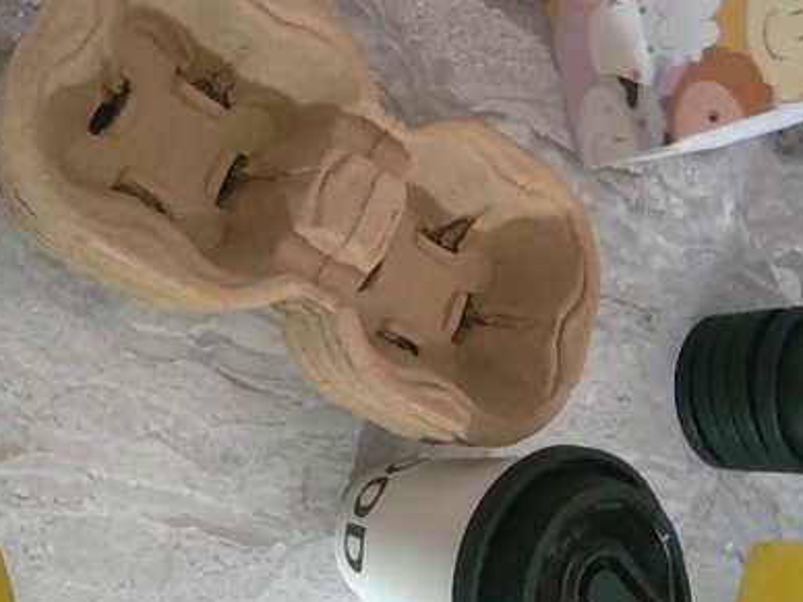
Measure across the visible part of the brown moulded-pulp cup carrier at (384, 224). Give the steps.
Real size ≈ 21.3 cm
Edges: (26, 36), (590, 332)
Apparent size = √((590 − 26)² + (332 − 36)²) = 637 px
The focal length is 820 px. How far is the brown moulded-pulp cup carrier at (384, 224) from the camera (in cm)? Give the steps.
Depth = focal length × real size / apparent size = 820 × 21.3 / 637 = 27.4 cm
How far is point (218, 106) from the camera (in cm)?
28.1
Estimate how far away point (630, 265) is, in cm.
44.3
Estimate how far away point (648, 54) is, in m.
0.365
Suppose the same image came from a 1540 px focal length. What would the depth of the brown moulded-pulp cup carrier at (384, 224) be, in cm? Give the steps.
Depth = focal length × real size / apparent size = 1540 × 21.3 / 637 = 51.5 cm
